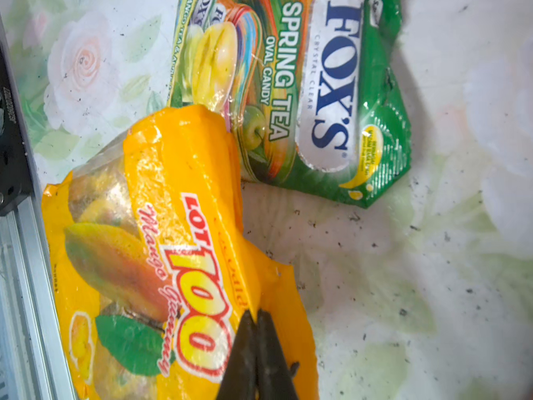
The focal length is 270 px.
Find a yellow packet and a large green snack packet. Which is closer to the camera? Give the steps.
Yellow packet: pixel (160, 275), depth ≈ 10.9 cm
Large green snack packet: pixel (282, 49), depth ≈ 15.2 cm
Comparison: 10.9 < 15.2
Closer to the camera: yellow packet
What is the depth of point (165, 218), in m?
0.104
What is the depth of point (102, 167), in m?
0.128
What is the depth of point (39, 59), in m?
0.288
